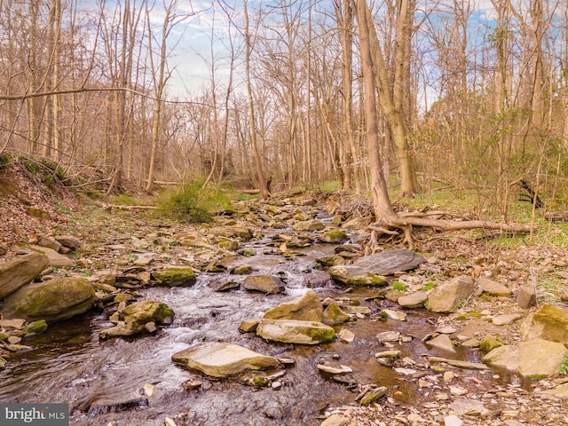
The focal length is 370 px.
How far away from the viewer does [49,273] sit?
6.33 m

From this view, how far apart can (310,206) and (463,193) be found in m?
10.7

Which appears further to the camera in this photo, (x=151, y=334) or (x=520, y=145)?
(x=520, y=145)

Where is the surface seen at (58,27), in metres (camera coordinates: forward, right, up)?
(5.99, -3.62, 2.96)

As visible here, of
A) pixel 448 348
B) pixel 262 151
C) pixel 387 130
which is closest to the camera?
pixel 448 348

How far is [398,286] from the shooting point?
6.84m

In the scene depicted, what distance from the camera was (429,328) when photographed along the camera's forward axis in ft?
17.2

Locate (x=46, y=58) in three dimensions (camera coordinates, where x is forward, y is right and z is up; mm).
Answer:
(8297, -5267, 3436)

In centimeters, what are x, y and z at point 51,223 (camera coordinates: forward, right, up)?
(876, -546, -24)

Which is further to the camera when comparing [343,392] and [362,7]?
[362,7]

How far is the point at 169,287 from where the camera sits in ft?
23.5

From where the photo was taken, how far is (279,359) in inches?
174

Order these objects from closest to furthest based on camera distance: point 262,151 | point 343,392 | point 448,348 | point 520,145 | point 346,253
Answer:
1. point 343,392
2. point 448,348
3. point 520,145
4. point 346,253
5. point 262,151

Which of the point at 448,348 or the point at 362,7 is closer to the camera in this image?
the point at 448,348

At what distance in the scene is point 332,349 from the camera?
475 cm

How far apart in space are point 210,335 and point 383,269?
406 centimetres

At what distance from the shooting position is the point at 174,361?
445cm

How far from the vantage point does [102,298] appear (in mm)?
6074

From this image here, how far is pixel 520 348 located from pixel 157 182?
1991 centimetres

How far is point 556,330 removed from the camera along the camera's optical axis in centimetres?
410

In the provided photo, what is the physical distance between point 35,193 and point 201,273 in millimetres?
5123

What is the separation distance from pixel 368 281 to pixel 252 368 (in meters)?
3.73

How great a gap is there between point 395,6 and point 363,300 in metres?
14.1
